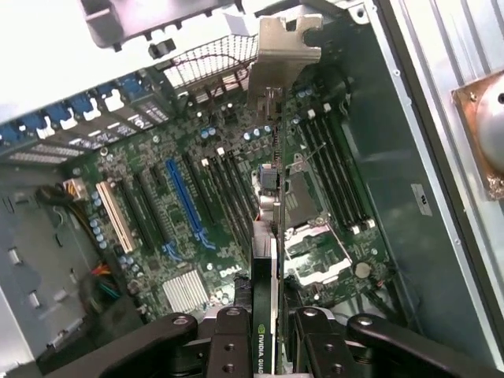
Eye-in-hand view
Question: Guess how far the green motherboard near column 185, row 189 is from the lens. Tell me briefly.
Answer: Its depth is about 36.7 cm.

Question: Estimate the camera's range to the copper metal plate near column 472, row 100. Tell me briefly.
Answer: Somewhere near 40.4 cm.

